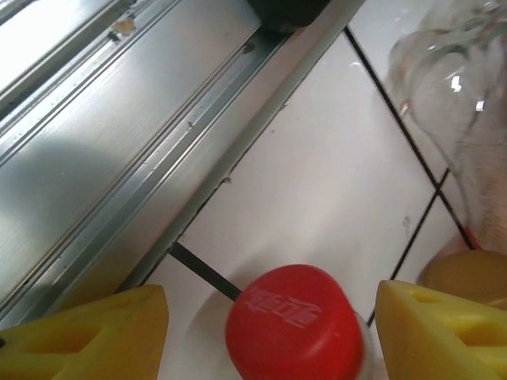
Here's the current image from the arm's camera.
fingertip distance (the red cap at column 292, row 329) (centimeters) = 1.9
